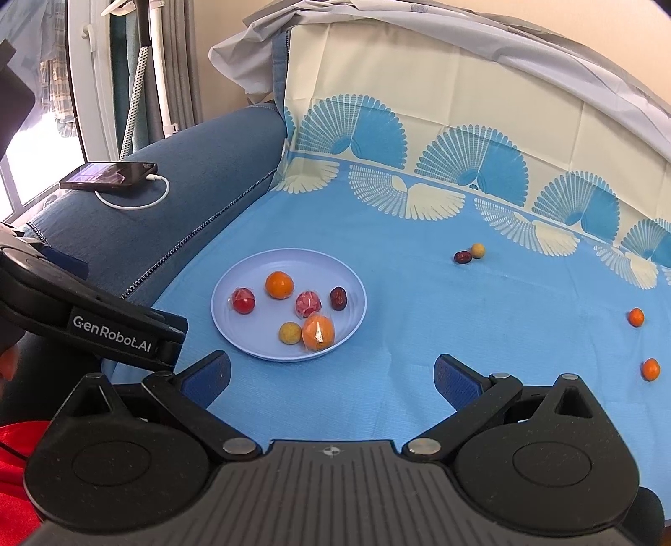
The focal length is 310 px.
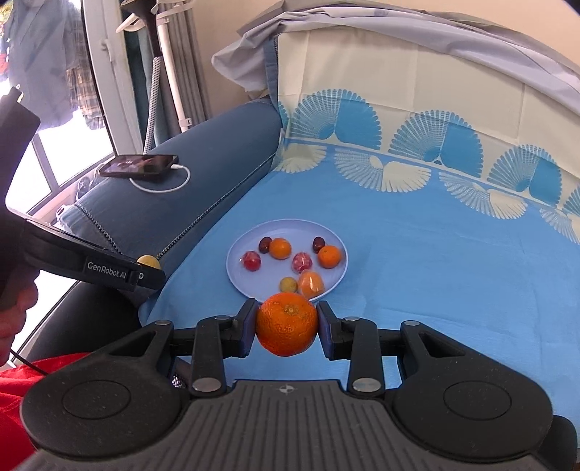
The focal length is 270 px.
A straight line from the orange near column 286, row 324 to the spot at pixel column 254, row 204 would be 509 millimetres long.
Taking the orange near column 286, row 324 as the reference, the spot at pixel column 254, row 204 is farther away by 488 millimetres.
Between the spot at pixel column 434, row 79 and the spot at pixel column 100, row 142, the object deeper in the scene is the spot at pixel column 100, row 142.
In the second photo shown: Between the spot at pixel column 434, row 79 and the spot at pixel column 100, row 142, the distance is 2595 millimetres.
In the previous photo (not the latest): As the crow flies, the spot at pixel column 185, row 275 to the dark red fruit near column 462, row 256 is 444 millimetres.
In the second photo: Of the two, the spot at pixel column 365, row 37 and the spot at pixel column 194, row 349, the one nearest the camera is the spot at pixel column 194, row 349.
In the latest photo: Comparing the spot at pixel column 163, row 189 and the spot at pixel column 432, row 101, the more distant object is the spot at pixel column 432, row 101.
